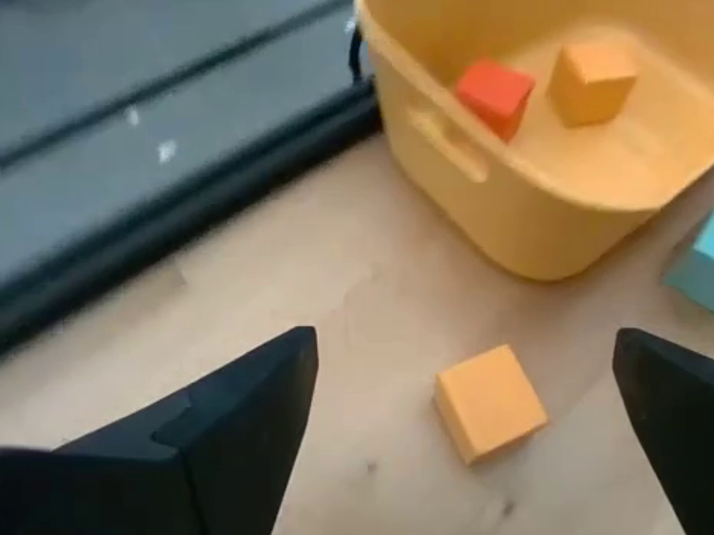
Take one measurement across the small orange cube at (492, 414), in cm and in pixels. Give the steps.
Real span ~ 3.1 cm
Edge pixels: (465, 360), (508, 444)
Span in the image = sqrt((508 - 465)**2 + (444 - 360)**2) = 94 px
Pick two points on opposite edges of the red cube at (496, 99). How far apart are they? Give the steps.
Real span ~ 3.3 cm
Edge pixels: (457, 85), (523, 109)
Span in the image = sqrt((523 - 457)**2 + (109 - 85)**2) = 70 px
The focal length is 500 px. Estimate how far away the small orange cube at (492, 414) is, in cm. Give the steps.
Distance = focal length * real span / span in the image = 500 * 3.1 / 94 = 16.5 cm
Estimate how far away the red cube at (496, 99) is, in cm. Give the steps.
Distance = focal length * real span / span in the image = 500 * 3.3 / 70 = 23.6 cm
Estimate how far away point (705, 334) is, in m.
0.215
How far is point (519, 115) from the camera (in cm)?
24.3
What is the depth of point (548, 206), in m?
0.155
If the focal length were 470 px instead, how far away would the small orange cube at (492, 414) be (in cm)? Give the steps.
Distance = focal length * real span / span in the image = 470 * 3.1 / 94 = 15.5 cm
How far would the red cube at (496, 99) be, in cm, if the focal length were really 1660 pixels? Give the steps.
Distance = focal length * real span / span in the image = 1660 * 3.3 / 70 = 78.3 cm
